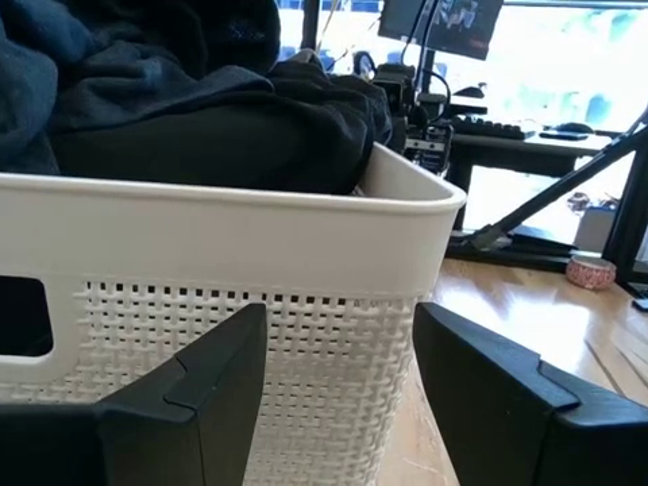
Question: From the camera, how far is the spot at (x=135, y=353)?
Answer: 4.5 in

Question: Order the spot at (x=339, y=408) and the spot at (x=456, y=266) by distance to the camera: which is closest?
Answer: The spot at (x=339, y=408)

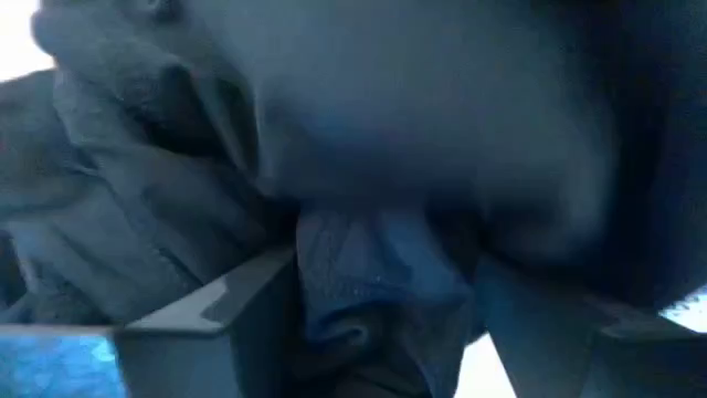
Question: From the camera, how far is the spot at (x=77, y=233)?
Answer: 3.5 in

